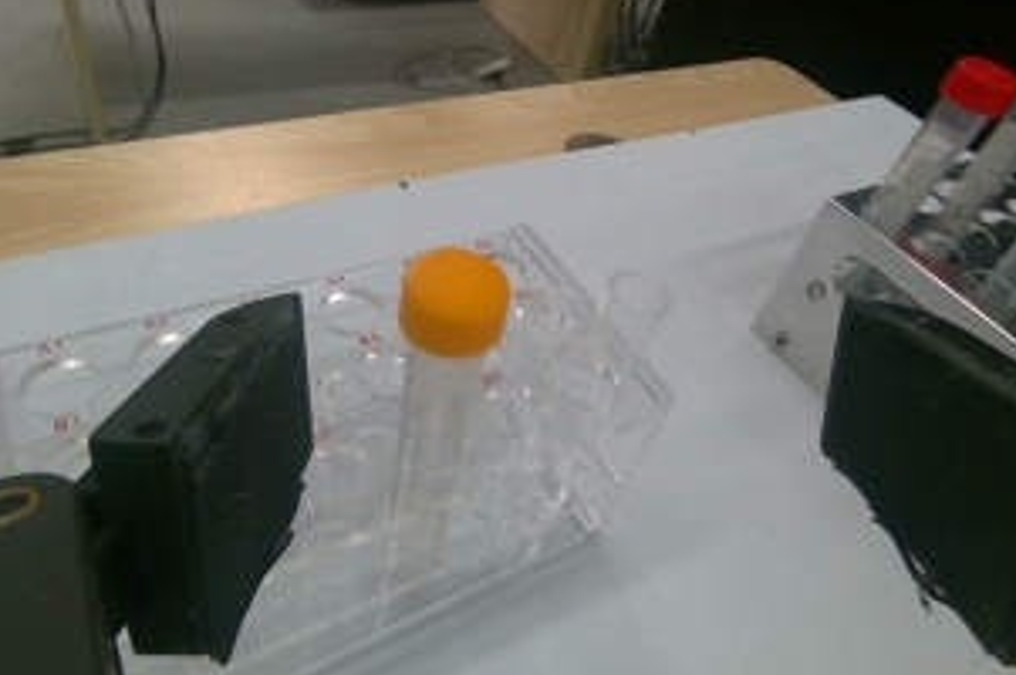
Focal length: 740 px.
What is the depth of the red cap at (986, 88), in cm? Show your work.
Actual span: about 2.0 cm
Opposite edges: (954, 72), (1011, 100)
Span in the image = sqrt((1011 - 954)^2 + (100 - 72)^2) = 64 px
Distance from the camera = focal length * actual span / span in the image = 740 * 2.0 / 64 = 23.1 cm
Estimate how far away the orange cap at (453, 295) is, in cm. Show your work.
Actual span: about 2.1 cm
Opposite edges: (453, 251), (453, 356)
Span in the image = 356 - 251 = 105 px
Distance from the camera = focal length * actual span / span in the image = 740 * 2.1 / 105 = 14.8 cm
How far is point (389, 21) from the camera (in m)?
2.09
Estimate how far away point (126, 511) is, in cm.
6.4
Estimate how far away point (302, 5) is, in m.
2.07
